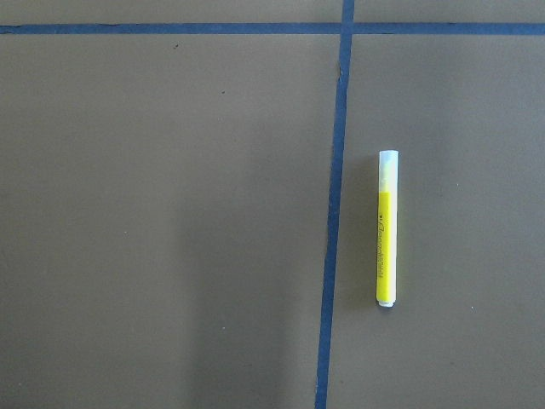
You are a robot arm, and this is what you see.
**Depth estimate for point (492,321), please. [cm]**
33 cm

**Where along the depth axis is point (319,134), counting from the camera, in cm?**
36 cm

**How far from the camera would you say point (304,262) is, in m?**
0.36 m

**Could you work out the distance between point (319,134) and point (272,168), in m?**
0.05 m

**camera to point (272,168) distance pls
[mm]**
361 mm

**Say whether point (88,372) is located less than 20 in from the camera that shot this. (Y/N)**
Y

